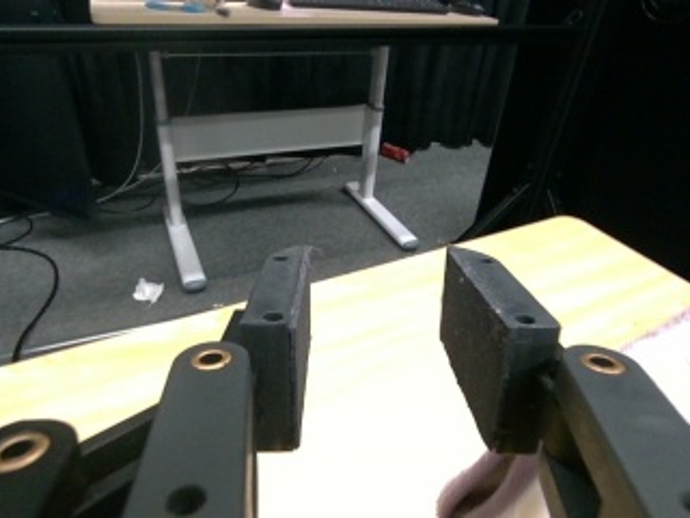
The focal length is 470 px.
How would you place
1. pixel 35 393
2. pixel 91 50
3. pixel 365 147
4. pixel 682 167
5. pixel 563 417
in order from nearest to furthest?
pixel 563 417
pixel 35 393
pixel 91 50
pixel 682 167
pixel 365 147

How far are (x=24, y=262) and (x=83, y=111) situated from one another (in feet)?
1.93

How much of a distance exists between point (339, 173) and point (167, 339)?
1808 millimetres

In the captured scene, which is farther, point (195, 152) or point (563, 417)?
point (195, 152)

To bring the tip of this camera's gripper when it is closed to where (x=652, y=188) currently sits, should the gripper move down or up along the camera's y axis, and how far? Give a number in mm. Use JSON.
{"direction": "up", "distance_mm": 186}

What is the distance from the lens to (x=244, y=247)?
5.171 feet

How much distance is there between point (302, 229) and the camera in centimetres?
170.5

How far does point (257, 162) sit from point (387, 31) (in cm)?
116.8

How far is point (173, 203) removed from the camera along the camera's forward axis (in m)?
1.54

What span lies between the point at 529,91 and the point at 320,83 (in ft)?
3.06

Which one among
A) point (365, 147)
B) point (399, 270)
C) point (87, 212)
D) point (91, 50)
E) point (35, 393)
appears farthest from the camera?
point (365, 147)

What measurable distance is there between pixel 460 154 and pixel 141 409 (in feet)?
7.82

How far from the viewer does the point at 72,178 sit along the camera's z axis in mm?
1328

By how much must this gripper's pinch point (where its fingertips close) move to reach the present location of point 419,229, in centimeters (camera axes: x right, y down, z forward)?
(27.4, -11.8, 168.0)

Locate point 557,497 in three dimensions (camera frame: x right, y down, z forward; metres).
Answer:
(0.029, 0.033, 0.066)

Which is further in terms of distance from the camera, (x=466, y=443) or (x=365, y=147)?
(x=365, y=147)

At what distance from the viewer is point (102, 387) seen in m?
0.33

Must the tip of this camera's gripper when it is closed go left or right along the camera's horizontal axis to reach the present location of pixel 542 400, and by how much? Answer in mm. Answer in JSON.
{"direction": "right", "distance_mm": 24}

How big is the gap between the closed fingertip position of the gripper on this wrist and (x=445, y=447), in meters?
0.25

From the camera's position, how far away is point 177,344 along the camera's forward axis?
37.4 centimetres

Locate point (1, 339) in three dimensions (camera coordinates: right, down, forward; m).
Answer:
(-0.870, 0.204, 1.143)

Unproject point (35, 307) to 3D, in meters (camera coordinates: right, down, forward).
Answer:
(-0.850, 0.133, 1.246)

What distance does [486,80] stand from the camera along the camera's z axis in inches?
93.85

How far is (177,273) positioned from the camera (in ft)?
4.70

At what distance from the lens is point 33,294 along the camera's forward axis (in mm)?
1289

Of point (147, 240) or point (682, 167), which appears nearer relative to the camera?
point (682, 167)

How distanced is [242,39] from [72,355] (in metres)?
0.75
